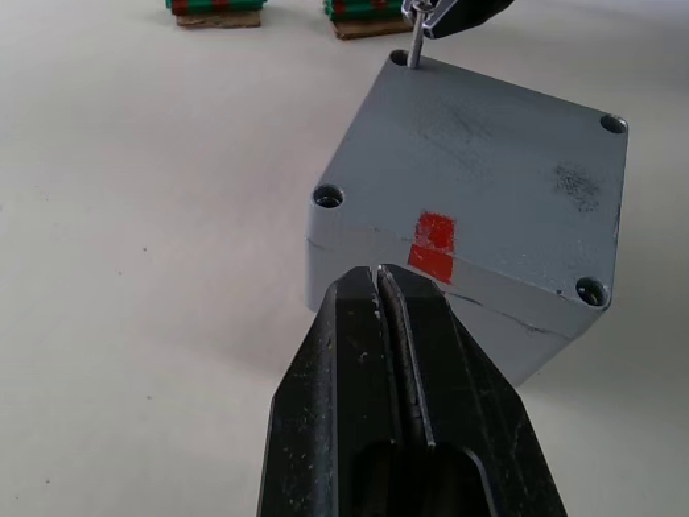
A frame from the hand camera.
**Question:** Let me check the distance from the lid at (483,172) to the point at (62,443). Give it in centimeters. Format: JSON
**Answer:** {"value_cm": 14.2}

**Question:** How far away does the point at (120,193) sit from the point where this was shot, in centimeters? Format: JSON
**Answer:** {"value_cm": 19.5}

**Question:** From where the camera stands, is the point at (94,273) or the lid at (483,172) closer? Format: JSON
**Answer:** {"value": "lid at (483,172)"}

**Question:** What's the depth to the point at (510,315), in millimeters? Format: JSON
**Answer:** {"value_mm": 134}

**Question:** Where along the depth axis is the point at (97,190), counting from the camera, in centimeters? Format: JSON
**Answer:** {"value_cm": 19.4}

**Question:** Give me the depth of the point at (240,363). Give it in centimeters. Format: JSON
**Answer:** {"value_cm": 16.4}

